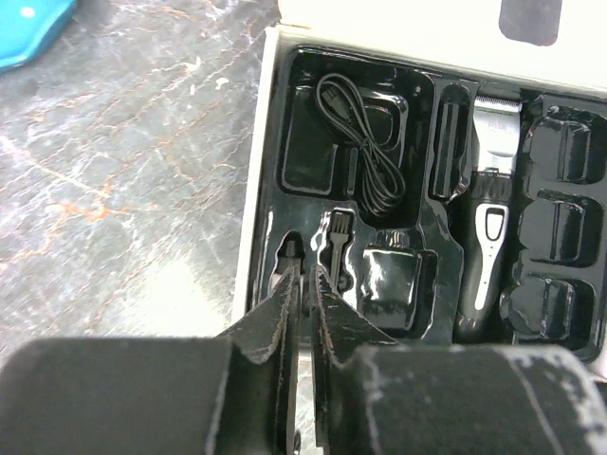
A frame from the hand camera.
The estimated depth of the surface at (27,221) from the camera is 27.1 cm.
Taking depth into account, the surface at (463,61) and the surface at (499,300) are 17.2 cm apart.
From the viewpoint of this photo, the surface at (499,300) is 27.5 cm away.
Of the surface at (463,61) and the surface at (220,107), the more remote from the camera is the surface at (220,107).
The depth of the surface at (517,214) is 26.7 cm.
